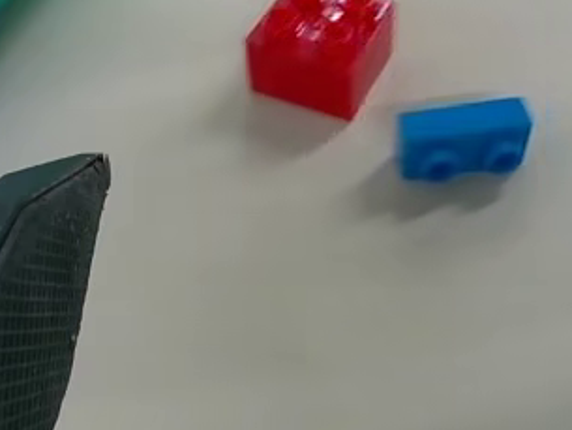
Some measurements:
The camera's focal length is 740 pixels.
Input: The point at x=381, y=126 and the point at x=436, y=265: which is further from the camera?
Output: point at x=381, y=126
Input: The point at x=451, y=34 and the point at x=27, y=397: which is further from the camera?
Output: point at x=451, y=34
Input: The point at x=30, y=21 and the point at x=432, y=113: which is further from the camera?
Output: point at x=30, y=21
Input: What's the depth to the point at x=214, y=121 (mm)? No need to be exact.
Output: 207
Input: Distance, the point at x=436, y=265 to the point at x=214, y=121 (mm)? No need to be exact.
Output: 75
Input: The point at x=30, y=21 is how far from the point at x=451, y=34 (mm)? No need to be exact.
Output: 136
